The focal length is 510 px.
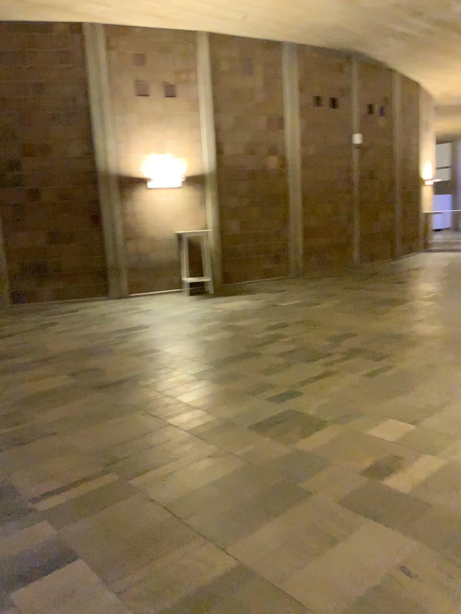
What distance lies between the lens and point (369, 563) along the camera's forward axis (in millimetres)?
1979

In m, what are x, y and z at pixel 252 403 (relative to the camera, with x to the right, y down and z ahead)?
(0.17, 0.75, 3.75)

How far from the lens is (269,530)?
2.23 m

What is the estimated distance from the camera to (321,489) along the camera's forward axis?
2.54 meters

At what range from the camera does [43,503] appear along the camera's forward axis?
254cm

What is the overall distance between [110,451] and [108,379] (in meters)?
1.47

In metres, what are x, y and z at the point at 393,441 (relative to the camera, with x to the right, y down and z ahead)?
(0.97, 0.83, 3.01)

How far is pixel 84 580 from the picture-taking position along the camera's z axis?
6.52ft

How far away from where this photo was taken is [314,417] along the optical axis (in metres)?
3.42

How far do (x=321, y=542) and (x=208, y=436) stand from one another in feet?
3.97

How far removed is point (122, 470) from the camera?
9.31 ft

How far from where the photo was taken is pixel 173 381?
4324 millimetres

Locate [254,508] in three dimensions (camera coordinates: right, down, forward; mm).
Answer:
(118, 979, 2400)

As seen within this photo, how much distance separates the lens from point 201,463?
2875 mm

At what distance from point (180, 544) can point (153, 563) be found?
0.15 m

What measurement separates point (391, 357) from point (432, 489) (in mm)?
2274
